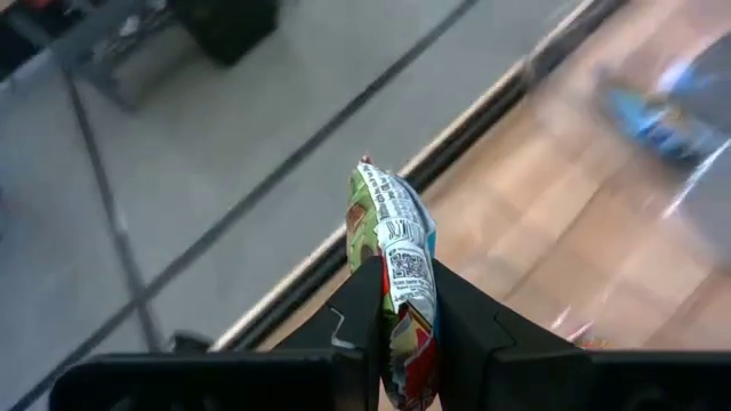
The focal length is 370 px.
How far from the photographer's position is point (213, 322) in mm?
1465

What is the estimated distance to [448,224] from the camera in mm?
373

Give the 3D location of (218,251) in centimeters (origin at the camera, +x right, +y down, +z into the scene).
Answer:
(-67.0, 18.7, 164.4)

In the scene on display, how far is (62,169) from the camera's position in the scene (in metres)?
2.505

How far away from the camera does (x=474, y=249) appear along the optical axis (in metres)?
0.350

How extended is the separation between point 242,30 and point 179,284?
1547mm

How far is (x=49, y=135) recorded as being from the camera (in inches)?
111.59

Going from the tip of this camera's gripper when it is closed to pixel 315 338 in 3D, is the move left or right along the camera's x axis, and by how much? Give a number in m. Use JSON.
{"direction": "left", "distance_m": 0.019}

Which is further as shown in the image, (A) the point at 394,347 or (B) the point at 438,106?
(B) the point at 438,106

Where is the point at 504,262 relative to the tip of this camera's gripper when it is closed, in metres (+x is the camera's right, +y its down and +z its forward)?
(0.112, 0.028, 0.224)

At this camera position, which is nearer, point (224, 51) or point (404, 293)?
point (404, 293)

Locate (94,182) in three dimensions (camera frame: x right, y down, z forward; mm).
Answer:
(-1717, -174, 2286)

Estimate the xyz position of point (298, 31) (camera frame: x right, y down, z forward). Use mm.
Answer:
(-436, -1108, 2282)

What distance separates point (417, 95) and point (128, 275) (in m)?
1.622

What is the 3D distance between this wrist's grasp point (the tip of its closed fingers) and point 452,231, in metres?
0.267

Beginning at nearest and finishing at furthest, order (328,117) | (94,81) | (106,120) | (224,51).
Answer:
1. (328,117)
2. (224,51)
3. (106,120)
4. (94,81)

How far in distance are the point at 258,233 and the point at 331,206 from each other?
35.6cm

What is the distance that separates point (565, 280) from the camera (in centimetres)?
30.8

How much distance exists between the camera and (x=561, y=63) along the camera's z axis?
416 mm

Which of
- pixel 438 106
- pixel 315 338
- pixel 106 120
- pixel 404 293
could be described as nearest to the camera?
pixel 315 338

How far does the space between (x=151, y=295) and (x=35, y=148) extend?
2121 millimetres

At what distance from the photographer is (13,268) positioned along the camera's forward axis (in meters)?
2.136

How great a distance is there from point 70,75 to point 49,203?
58.44 inches

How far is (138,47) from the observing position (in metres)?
2.987

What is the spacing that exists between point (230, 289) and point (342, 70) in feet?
4.032

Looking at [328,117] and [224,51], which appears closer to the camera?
[328,117]

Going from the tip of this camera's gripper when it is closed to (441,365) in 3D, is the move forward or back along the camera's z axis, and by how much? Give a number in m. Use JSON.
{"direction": "back", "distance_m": 0.027}
